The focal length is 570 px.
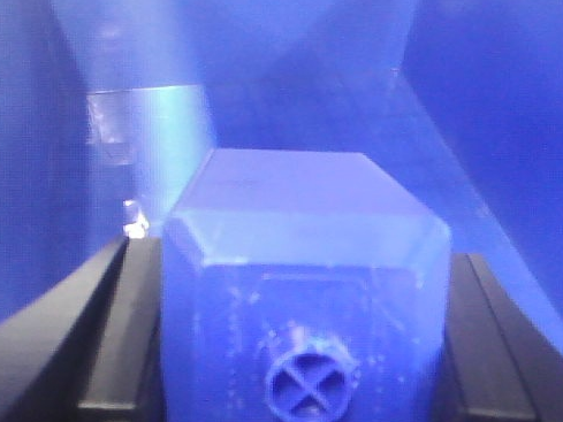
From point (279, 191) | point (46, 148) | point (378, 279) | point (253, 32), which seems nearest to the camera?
point (378, 279)

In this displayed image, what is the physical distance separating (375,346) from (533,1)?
334 mm

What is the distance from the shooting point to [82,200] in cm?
40.9

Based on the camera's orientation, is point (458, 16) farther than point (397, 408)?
Yes

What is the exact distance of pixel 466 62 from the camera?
16.60 inches

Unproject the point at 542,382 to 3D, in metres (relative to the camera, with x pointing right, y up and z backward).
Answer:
(0.035, -0.023, -0.079)

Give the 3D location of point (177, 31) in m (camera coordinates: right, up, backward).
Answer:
(-0.087, 0.150, -0.465)

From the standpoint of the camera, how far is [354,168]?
12.4cm

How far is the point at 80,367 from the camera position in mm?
84

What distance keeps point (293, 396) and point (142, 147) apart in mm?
391

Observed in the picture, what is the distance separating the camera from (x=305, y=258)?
0.079 metres

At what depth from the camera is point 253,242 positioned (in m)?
0.080

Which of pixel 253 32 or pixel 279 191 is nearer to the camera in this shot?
pixel 279 191

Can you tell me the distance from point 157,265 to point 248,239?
0.107ft

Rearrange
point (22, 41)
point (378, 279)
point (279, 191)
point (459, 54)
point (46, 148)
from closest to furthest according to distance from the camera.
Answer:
1. point (378, 279)
2. point (279, 191)
3. point (22, 41)
4. point (46, 148)
5. point (459, 54)

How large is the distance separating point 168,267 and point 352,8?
44.3 centimetres

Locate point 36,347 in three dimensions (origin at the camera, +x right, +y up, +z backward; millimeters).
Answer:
(-32, -18, -76)

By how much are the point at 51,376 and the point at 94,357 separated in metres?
0.013

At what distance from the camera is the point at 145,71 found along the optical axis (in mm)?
486

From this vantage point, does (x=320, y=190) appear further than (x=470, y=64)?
No

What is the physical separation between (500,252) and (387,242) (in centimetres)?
34.0

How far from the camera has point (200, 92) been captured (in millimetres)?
501

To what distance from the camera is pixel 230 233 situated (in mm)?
82
